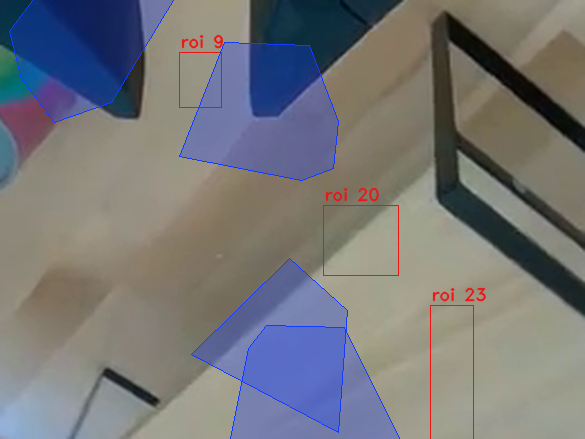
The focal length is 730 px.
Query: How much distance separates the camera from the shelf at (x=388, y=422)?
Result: 372 mm.
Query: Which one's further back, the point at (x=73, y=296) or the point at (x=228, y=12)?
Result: The point at (x=73, y=296).
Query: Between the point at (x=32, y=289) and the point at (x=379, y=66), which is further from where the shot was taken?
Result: The point at (x=32, y=289).
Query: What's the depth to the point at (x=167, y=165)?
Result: 482 mm.
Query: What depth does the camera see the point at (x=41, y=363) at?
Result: 621 mm.
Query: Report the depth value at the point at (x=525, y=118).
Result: 424 mm.
